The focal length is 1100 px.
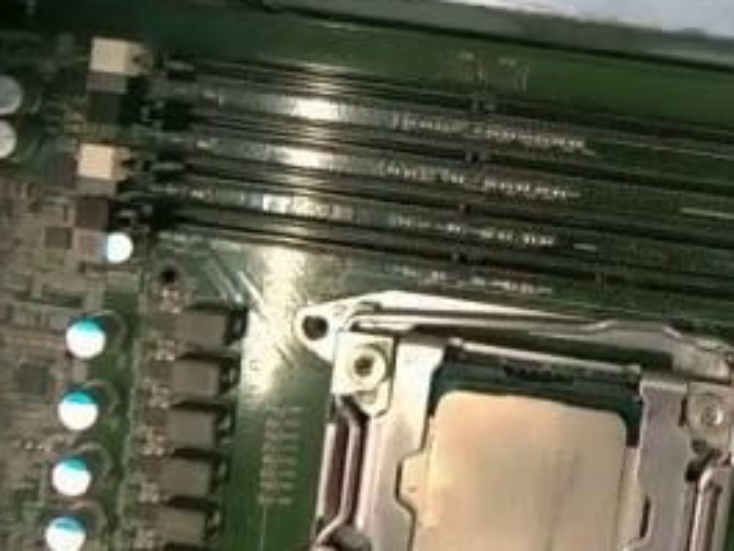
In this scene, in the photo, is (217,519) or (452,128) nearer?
(452,128)

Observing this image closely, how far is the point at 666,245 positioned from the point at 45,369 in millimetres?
134

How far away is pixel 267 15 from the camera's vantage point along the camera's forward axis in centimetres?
22.1

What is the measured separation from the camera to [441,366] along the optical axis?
0.228 m

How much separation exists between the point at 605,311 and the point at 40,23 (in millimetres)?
132

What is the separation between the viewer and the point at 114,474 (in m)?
0.250

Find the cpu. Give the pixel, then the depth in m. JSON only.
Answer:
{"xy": [522, 485], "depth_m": 0.224}

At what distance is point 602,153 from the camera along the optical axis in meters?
0.218

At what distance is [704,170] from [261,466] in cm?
11.2

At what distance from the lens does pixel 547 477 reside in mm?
222

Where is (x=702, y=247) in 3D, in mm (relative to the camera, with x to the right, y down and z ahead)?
(68, -5, 216)

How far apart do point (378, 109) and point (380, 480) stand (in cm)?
7.6

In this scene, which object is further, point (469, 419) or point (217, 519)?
point (217, 519)

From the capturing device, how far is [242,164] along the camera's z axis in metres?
0.234

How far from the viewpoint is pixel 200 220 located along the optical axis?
238 mm

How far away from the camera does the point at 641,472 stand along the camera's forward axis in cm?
21.8

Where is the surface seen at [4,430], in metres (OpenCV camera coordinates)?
(-0.076, 0.033, 0.255)
